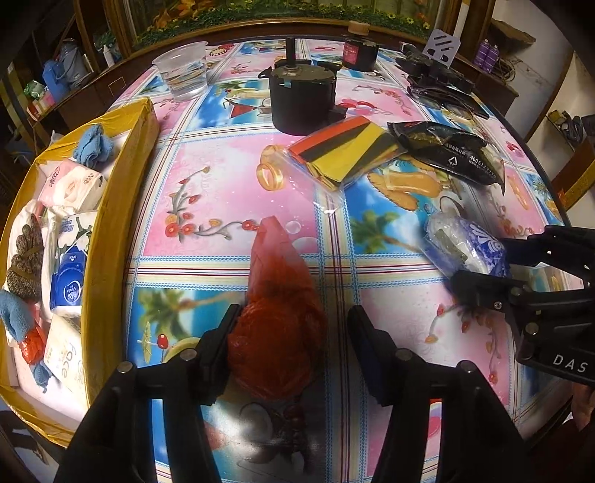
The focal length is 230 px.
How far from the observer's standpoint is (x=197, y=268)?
0.138 metres

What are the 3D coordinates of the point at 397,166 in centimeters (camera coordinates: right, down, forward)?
(9.0, -7.5, 18.1)

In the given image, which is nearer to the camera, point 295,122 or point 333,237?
point 333,237

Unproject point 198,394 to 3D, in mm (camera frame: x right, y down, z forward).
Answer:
(-33, 49, 61)

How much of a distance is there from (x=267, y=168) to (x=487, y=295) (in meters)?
0.181

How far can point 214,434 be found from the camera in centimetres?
9.4

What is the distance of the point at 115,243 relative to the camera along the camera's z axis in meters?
0.122

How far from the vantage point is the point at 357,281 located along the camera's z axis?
136 mm

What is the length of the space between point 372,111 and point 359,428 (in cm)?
29.4

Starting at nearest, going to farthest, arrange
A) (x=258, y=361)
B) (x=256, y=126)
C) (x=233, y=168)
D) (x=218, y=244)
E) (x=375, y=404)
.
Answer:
(x=258, y=361), (x=375, y=404), (x=218, y=244), (x=233, y=168), (x=256, y=126)

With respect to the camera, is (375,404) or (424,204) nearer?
(375,404)

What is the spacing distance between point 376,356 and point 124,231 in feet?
0.591

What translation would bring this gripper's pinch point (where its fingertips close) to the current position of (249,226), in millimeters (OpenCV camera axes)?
(-32, -51, 22)

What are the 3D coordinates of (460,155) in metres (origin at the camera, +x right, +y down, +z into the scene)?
(0.145, -0.084, 0.151)

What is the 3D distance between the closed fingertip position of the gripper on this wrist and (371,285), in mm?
49

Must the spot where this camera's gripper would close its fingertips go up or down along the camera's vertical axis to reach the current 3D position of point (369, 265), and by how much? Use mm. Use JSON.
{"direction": "up", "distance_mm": 25}

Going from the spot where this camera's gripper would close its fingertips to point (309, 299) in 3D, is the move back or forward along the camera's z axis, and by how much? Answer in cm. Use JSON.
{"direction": "back", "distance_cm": 3.3}

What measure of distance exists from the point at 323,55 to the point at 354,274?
42.6 cm

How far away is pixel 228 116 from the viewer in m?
0.212

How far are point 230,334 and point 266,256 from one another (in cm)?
3.9

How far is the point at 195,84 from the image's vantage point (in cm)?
22.4

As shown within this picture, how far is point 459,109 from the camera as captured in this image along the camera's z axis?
25.3 cm

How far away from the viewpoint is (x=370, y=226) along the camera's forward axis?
0.153 meters

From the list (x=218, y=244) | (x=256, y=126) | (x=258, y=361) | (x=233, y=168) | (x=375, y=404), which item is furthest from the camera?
(x=256, y=126)

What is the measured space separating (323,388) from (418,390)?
6.6 centimetres

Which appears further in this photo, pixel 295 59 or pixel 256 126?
pixel 256 126

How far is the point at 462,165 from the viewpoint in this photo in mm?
158
